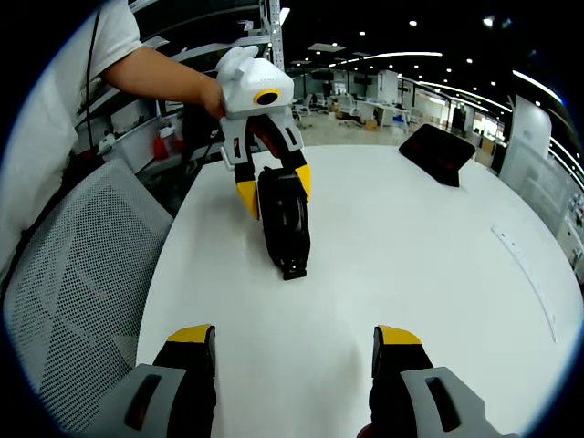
The spot at 136,268 closer than 450 millimeters to the lens? Yes or no? Answer: yes
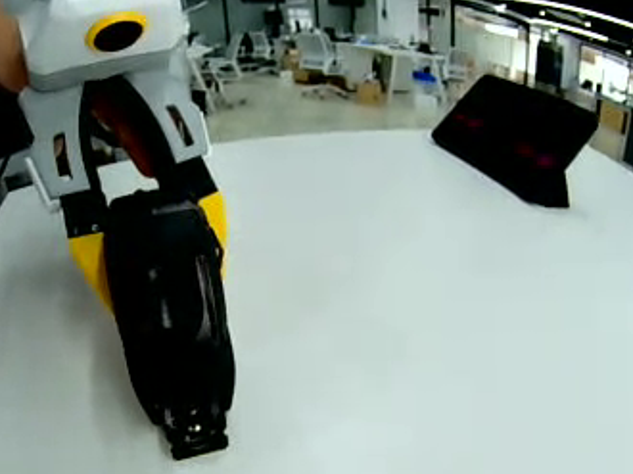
The spot at 330,12 closer than 7000 millimeters to the lens? Yes or no? Answer: yes
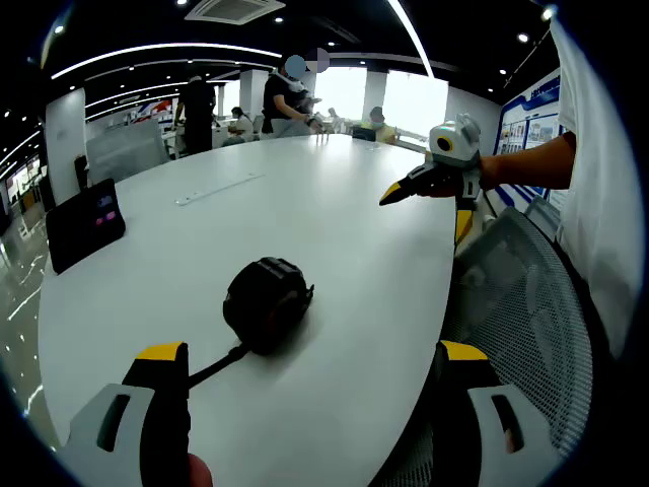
The spot at 327,237 closer than 900 millimeters to the lens? Yes or no? Answer: yes
